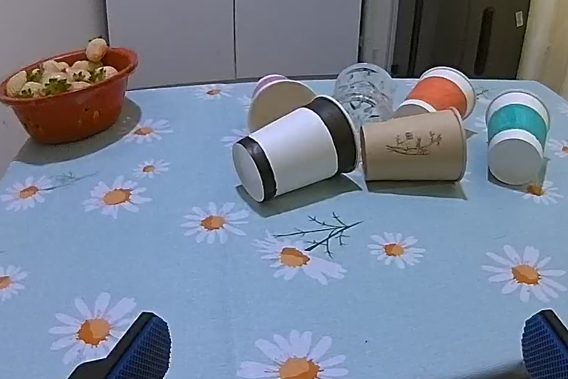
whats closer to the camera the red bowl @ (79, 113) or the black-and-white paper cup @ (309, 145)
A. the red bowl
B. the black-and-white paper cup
B. the black-and-white paper cup

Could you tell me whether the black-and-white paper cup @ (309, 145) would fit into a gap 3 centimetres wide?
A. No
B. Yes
A. No

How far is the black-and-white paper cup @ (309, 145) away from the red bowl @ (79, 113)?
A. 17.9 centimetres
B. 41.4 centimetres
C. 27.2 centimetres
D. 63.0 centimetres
C. 27.2 centimetres

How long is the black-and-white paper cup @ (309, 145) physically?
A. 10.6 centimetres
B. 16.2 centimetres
A. 10.6 centimetres

